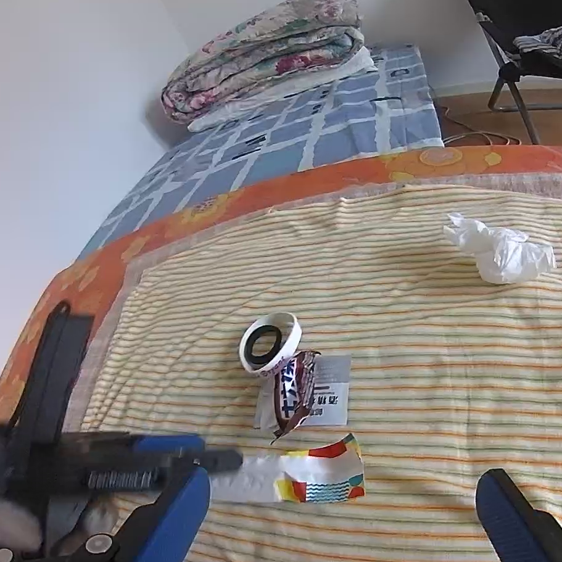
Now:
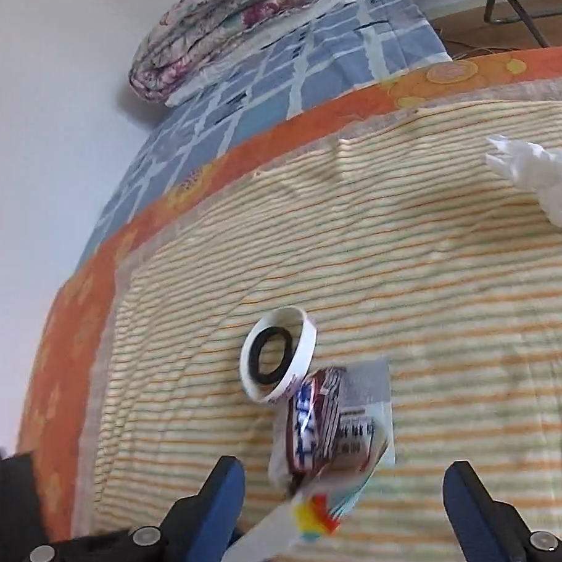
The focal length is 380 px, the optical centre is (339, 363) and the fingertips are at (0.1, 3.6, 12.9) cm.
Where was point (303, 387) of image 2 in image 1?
[288, 363]
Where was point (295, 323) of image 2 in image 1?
[286, 325]
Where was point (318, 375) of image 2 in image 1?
[299, 355]
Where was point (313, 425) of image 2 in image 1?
[294, 390]
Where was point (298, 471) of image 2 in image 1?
[284, 420]
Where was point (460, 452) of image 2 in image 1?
[394, 421]
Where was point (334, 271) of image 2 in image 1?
[320, 293]
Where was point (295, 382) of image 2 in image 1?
[282, 361]
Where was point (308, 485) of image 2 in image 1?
[285, 435]
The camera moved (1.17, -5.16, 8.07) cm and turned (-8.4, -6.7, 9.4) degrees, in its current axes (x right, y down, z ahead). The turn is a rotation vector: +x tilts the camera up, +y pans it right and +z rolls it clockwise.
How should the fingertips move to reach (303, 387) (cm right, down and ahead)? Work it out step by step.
Same point in image 1: (288, 363)
Lens distortion: small
Without the rotation = (288, 363) rotated by (8.4, 6.7, -9.4) degrees = (328, 312)
Parallax in y = 312 − 387 = -75 px
Pixels from centre = 312 − 363 = -51 px
Depth = (focal length × move down − pixels from centre × move ahead) ÷ parallax = (380 × (-5.16) − (-51) × 8.07) ÷ (-75) = (-1960.8 − (-411.57)) ÷ (-75) = -1549.23 ÷ (-75) = 20.7 cm
Right of the camera = (x − centre x) × depth ÷ focal length = (303 − 339) × 20.7 ÷ 380 = -2.0 cm
Down from the camera = (y − centre y) × depth ÷ focal length = (387 − 363) × 20.7 ÷ 380 = 1.3 cm
Offset = (right, down, depth) − fingertips = (-2.0, 1.3, 20.7) − (0.1, 3.6, 12.9) = (-2.1, -2.3, 7.8) cm
If I closed now, would that point be between the fingertips? no
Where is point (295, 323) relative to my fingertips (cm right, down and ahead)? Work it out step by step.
Same point in image 1: (286, 325)
Lens distortion: small
Without the rotation = (286, 325) rotated by (8.4, 6.7, -9.4) degrees = (320, 274)
Parallax in y = 274 − 323 = -49 px
Pixels from centre = 274 − 363 = -89 px
Depth = (focal length × move down − pixels from centre × move ahead) ÷ parallax = (380 × (-5.16) − (-89) × 8.07) ÷ (-49) = (-1960.8 − (-718.23)) ÷ (-49) = -1242.57 ÷ (-49) = 25.4 cm
Right of the camera = (x − centre x) × depth ÷ focal length = (295 − 339) × 25.4 ÷ 380 = -2.9 cm
Down from the camera = (y − centre y) × depth ÷ focal length = (323 − 363) × 25.4 ÷ 380 = -2.7 cm
Offset = (right, down, depth) − fingertips = (-2.9, -2.7, 25.4) − (0.1, 3.6, 12.9) = (-3.0, -6.3, 12.5) cm
If I closed now, would that point be between the fingertips? no
